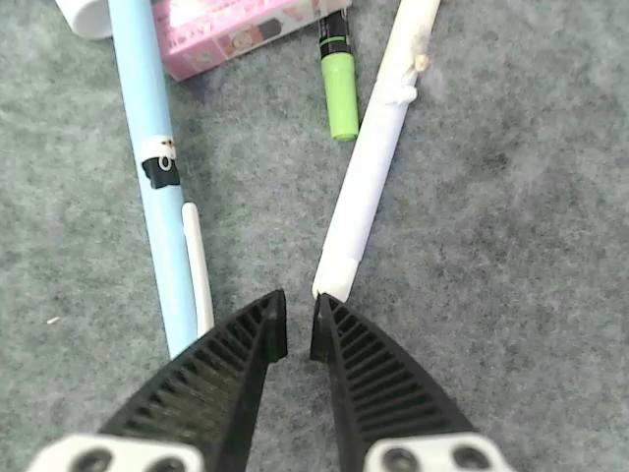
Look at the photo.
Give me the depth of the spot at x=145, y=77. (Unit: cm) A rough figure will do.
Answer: Its depth is about 12 centimetres.
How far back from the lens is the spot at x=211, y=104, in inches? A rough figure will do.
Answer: That's 5 inches.
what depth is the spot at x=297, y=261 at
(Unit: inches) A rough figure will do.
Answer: Close to 5 inches.
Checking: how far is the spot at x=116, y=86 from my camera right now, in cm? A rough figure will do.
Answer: Estimated at 14 centimetres.
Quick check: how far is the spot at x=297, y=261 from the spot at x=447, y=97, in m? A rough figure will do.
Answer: Straight line: 0.07 metres.
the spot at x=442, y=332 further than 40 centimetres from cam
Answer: Nope.
